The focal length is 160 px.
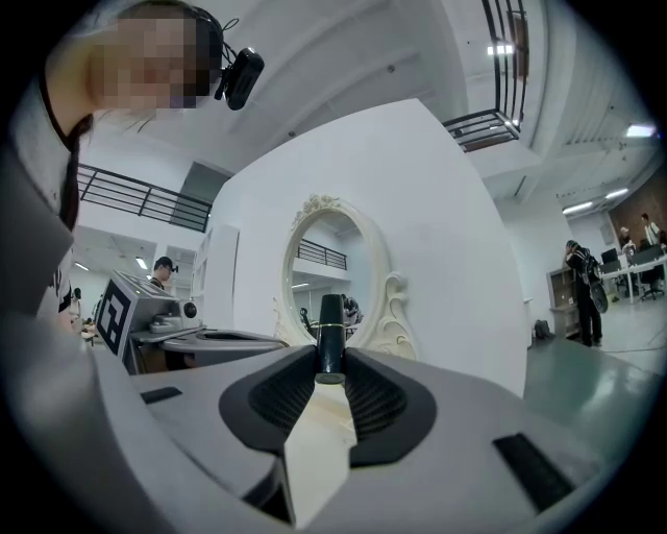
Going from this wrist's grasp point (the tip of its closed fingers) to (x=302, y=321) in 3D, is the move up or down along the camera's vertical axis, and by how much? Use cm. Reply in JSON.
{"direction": "down", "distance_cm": 20.1}

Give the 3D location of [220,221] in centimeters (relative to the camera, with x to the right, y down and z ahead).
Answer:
(-163.7, -63.0, 194.0)

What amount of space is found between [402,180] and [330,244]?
375 mm

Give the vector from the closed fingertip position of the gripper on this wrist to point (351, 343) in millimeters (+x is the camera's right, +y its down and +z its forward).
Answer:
(63, 193, 357)

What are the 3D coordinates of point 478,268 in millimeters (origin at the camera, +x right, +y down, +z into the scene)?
(384, 9, 331)

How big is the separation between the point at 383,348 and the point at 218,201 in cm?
337.4

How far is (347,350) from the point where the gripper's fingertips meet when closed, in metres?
0.02

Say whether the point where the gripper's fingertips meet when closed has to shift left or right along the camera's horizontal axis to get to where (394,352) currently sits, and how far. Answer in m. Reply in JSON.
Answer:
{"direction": "right", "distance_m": 0.172}

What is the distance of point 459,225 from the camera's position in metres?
0.38

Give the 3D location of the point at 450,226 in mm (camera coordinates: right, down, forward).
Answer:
(339, -112, 390)

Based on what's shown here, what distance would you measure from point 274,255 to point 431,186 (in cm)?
82.8

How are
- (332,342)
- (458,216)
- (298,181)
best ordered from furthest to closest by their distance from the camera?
1. (298,181)
2. (458,216)
3. (332,342)

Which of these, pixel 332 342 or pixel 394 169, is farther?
pixel 394 169

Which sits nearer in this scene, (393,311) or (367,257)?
(393,311)

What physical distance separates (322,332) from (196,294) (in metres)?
1.69

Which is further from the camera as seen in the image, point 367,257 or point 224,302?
point 224,302

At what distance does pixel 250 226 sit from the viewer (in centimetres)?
117.4

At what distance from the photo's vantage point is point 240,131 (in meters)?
2.91

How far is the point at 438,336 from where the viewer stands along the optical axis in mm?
361

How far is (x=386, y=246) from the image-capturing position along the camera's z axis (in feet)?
1.63

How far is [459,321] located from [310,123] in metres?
4.68

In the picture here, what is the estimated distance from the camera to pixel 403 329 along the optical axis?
38.9 centimetres

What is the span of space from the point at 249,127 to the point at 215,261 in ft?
13.47

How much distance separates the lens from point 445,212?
40.3 centimetres

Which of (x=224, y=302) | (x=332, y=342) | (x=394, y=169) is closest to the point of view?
(x=332, y=342)

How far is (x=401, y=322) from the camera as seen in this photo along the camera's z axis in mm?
398

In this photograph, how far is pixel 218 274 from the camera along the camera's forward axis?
1.11 m
